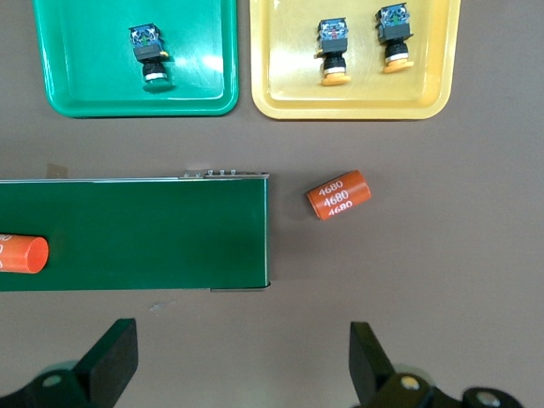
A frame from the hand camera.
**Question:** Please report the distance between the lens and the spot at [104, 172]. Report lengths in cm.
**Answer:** The picture puts the spot at [104, 172] at a depth of 52.3 centimetres.

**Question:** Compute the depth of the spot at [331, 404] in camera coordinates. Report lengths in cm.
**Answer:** The picture puts the spot at [331, 404] at a depth of 63.2 centimetres.

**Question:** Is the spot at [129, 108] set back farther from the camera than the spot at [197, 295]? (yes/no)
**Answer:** no

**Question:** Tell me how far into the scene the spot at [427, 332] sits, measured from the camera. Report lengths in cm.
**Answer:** The estimated depth of the spot at [427, 332] from the camera is 60.1 centimetres.

